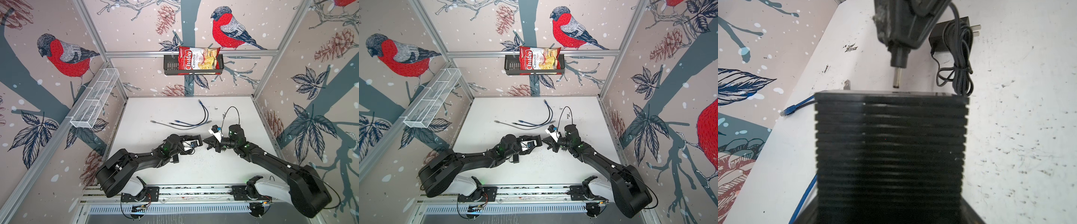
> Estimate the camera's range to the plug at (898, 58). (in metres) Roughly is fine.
0.07
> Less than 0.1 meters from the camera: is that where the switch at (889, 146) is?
Yep
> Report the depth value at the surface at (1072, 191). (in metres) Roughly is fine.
0.13
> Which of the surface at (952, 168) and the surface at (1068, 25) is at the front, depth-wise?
surface at (952, 168)
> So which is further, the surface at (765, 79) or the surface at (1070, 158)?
surface at (765, 79)
